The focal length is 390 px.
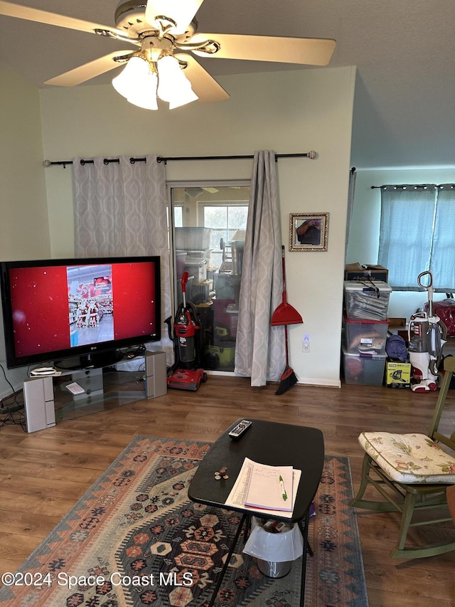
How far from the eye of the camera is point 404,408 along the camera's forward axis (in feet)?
10.5

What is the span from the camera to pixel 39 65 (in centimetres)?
312

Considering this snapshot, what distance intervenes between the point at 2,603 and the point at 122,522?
54cm

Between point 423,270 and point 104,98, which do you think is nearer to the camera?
point 104,98

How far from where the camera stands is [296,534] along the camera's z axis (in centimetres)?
156

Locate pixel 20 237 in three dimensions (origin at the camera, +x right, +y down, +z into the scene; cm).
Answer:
(-182, -58, 346)

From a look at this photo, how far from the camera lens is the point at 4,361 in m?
3.32

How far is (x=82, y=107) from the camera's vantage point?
11.9ft

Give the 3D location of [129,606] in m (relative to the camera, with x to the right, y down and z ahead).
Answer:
(-0.37, 1.14, 1.48)

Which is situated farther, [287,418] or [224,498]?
[287,418]

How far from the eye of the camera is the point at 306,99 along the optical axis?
3303mm

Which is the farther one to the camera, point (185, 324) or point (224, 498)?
point (185, 324)

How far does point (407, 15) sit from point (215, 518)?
299 centimetres

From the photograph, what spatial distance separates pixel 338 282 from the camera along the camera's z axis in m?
3.48

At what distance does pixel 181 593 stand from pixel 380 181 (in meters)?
6.48

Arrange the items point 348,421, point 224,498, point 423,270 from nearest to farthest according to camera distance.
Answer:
point 224,498
point 348,421
point 423,270

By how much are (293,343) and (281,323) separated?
0.28 meters

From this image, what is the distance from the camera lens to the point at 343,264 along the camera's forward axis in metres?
3.46

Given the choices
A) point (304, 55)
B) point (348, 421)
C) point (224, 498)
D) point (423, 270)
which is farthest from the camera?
point (423, 270)

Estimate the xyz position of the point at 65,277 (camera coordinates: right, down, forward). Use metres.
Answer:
(-1.23, -0.20, 2.99)

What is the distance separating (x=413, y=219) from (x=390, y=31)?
171 inches

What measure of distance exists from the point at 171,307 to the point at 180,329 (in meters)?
0.32

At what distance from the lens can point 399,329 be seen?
6043 millimetres
